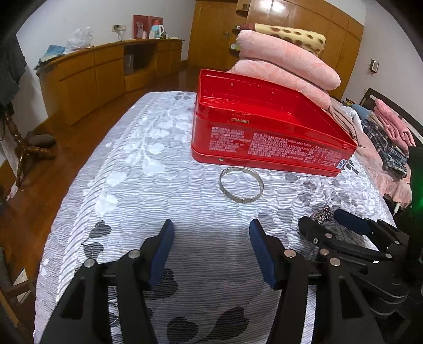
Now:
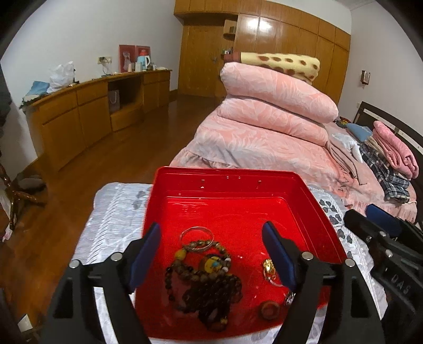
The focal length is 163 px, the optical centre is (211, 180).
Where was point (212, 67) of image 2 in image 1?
[223, 41]
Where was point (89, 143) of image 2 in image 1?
[103, 101]
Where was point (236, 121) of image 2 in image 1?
hidden
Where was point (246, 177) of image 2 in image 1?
[263, 87]
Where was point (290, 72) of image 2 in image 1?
[298, 43]
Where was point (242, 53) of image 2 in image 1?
[257, 24]
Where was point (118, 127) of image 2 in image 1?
[131, 89]
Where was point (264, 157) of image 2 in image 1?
hidden
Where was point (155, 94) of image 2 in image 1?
[167, 61]
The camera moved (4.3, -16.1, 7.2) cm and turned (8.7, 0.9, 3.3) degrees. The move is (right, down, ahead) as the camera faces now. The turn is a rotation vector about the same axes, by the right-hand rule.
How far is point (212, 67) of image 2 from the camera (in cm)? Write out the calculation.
Match in image 1: (223, 41)
Lens distortion: too large to triangulate
Depth ≈ 289.7 cm
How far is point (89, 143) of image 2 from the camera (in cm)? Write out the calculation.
Match in image 1: (103, 101)
Lens distortion: too large to triangulate
Depth ≈ 115.4 cm
